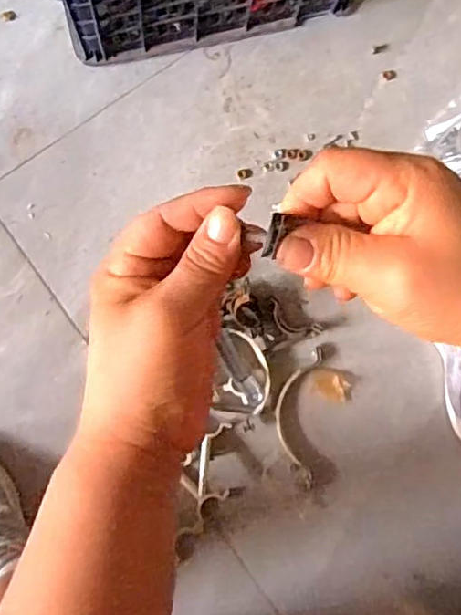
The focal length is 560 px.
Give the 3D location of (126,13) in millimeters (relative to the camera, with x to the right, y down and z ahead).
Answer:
(-134, -378, 665)

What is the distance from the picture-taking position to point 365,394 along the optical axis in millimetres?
751

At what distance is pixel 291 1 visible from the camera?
0.729 m

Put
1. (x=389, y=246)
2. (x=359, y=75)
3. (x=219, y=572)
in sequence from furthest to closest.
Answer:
(x=359, y=75), (x=219, y=572), (x=389, y=246)

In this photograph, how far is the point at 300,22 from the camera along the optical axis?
2.569 feet

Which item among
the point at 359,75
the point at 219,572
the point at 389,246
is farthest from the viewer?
the point at 359,75

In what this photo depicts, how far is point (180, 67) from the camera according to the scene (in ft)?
2.495

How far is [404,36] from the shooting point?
793 mm

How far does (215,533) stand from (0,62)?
0.679 m

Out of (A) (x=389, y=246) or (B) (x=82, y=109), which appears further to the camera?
(B) (x=82, y=109)

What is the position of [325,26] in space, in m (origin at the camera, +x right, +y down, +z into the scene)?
(0.144, -0.421, 0.789)

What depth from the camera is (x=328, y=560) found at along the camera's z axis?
0.729 m

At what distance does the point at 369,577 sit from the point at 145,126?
627 millimetres

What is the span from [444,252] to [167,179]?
579 mm

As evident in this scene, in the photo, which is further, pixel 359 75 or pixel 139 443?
pixel 359 75

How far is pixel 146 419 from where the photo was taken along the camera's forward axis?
236mm

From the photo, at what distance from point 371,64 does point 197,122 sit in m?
0.277

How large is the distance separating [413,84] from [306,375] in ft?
1.468

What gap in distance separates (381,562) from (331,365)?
0.761 feet

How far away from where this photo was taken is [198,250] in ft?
0.794

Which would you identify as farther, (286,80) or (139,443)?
(286,80)

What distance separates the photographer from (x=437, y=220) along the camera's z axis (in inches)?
8.54

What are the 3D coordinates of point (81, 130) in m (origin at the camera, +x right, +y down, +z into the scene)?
(-0.203, -0.242, 0.729)
